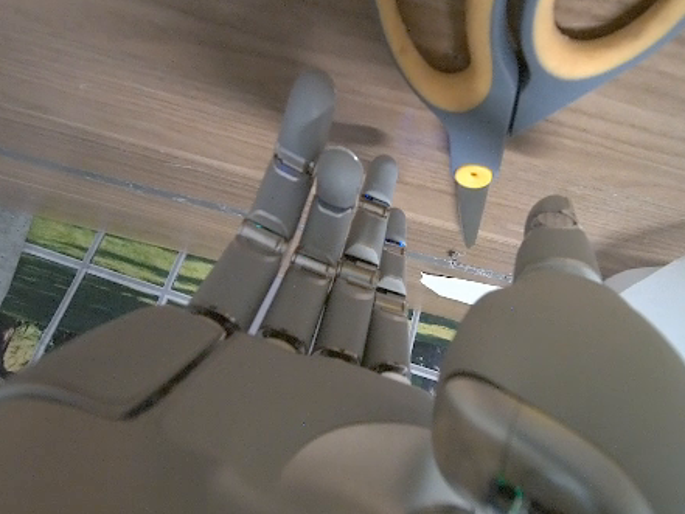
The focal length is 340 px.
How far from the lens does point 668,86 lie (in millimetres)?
103

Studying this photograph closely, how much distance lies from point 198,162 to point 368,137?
139 mm

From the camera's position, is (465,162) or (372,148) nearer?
(465,162)

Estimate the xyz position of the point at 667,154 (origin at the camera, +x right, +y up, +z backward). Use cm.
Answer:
(13.2, 3.9, -12.6)

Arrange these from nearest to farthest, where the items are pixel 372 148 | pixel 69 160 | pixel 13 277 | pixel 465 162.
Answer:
pixel 465 162 < pixel 372 148 < pixel 69 160 < pixel 13 277

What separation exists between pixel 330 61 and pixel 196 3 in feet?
0.161

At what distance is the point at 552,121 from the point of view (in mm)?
131

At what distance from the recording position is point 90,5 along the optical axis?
0.154 metres

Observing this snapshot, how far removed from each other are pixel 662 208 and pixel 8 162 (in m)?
0.527

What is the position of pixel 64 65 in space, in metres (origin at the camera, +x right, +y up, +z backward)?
(-0.137, 0.088, -0.198)

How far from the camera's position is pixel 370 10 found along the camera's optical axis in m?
0.115

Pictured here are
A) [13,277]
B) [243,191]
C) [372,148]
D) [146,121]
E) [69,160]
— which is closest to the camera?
[372,148]

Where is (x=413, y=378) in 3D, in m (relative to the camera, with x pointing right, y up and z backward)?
(0.117, -0.181, -0.538)

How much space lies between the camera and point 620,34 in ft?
0.294

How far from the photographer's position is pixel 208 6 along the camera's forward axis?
13.5 centimetres

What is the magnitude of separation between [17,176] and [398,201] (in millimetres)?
424

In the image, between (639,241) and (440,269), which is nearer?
(639,241)

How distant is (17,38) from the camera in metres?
0.188

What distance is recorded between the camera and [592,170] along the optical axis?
0.147 metres

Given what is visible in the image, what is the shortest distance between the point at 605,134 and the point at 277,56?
13.5 centimetres

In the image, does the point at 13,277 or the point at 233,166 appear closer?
the point at 233,166

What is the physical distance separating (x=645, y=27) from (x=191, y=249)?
0.558 m

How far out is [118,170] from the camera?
316 mm
